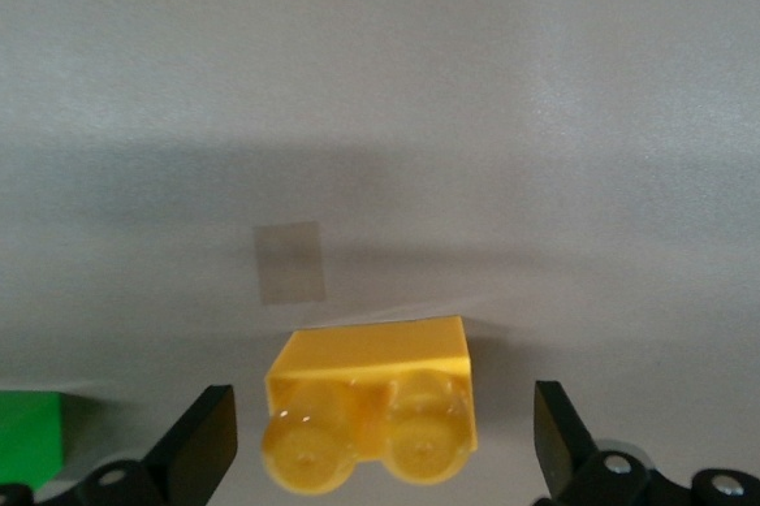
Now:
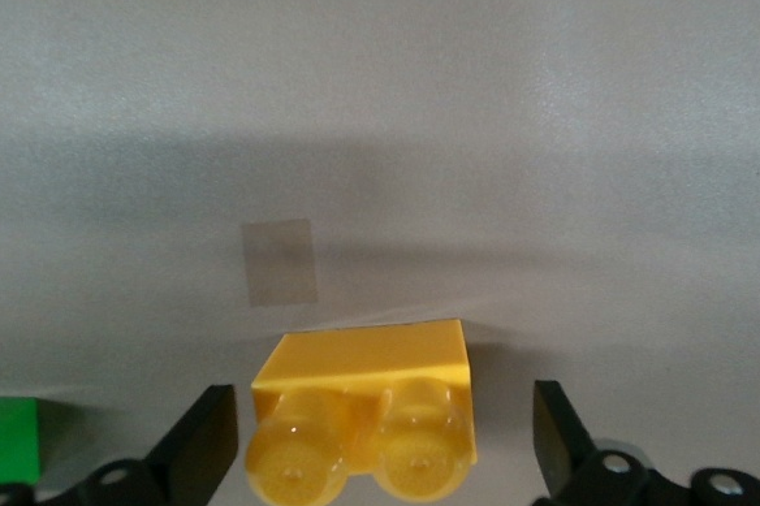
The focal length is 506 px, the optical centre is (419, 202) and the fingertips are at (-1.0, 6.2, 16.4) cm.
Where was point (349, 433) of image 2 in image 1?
[357, 421]
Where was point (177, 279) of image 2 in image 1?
[193, 279]
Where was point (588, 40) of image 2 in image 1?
[580, 52]
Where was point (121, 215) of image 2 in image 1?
[140, 218]
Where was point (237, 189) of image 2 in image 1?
[249, 193]
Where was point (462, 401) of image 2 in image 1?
[463, 391]
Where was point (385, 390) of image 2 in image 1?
[391, 381]
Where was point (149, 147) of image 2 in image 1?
[166, 154]
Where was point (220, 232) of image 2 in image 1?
[234, 234]
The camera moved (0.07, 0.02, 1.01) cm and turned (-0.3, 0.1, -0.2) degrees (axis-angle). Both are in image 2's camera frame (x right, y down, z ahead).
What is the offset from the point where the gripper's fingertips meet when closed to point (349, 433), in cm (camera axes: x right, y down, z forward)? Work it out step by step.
In image 1: (357, 421)
Lens distortion: small
Without the rotation = (357, 421) rotated by (0.3, -0.1, 0.2) degrees = (355, 418)
Shift in y = 418 − 433 = -15 px
Pixels from centre = 418 − 202 = 216 px
Depth = (focal length × move down − pixels from centre × move ahead) ÷ shift = (506 × 0.02 − 216 × 1.01) ÷ (-15) = (10.12 − 218.16) ÷ (-15) = -208.04 ÷ (-15) = 13.9 cm
Right of the camera = (x − centre x) × depth ÷ focal length = (349 − 419) × 13.9 ÷ 506 = -1.9 cm
Down from the camera = (y − centre y) × depth ÷ focal length = (433 − 202) × 13.9 ÷ 506 = 6.3 cm
From the fingertips = (right, down, depth) − fingertips = (-1.9, 6.3, 13.9) − (-1.0, 6.2, 16.4) = (-0.9, 0.1, -2.5) cm
Between the fingers? maybe
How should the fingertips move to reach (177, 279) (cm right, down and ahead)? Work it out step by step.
In image 1: (193, 279)
Lens distortion: small
Without the rotation = (193, 279) rotated by (0.3, -0.1, 0.2) degrees = (192, 276)
Shift in x = 192 − 177 = 15 px
Pixels from centre = 192 − 419 = -227 px
Depth = (focal length × move right − pixels from centre × move ahead) ÷ shift = (506 × 0.07 − (-227) × 1.01) ÷ 15 = (35.42 − (-229.27)) ÷ 15 = 264.69 ÷ 15 = 17.6 cm
Right of the camera = (x − centre x) × depth ÷ focal length = (177 − 419) × 17.6 ÷ 506 = -8.4 cm
Down from the camera = (y − centre y) × depth ÷ focal length = (279 − 202) × 17.6 ÷ 506 = 2.7 cm
From the fingertips = (right, down, depth) − fingertips = (-8.4, 2.7, 17.6) − (-1.0, 6.2, 16.4) = (-7.4, -3.5, 1.2) cm
Between the fingers? no
